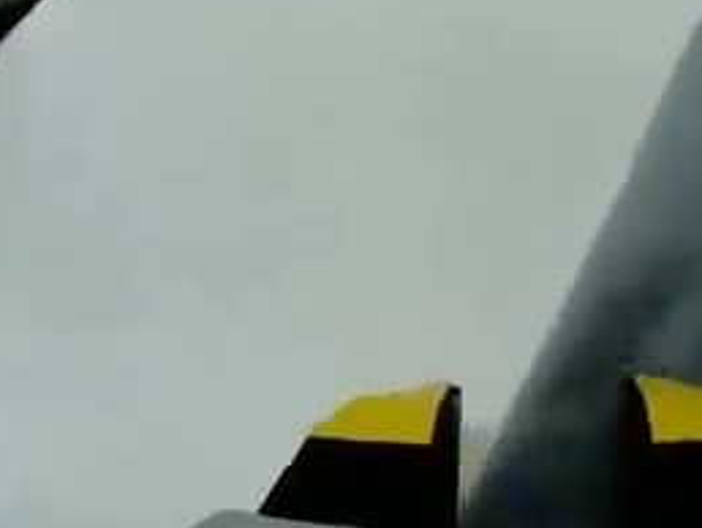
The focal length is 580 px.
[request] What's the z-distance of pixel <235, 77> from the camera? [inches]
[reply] 11.2
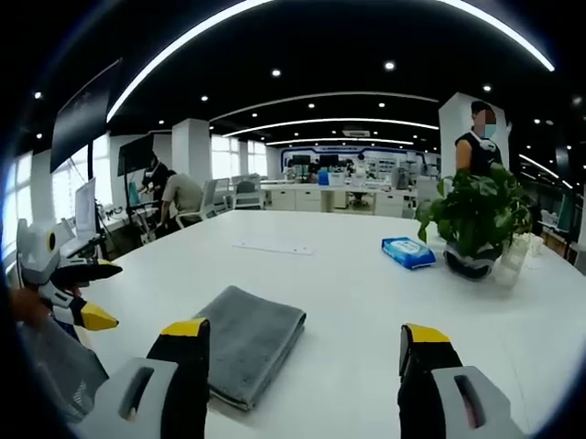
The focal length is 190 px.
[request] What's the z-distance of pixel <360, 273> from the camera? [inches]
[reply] 18.2
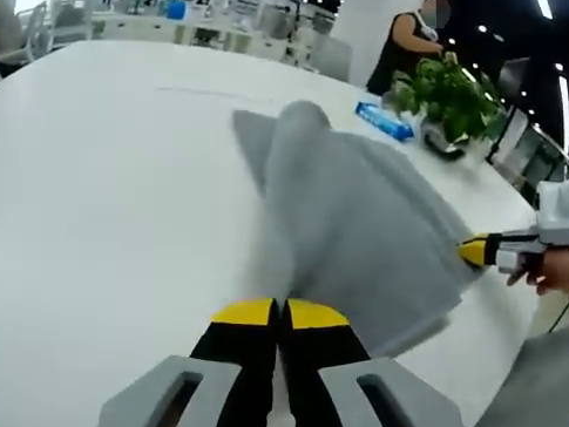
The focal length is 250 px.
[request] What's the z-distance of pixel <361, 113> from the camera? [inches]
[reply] 24.5
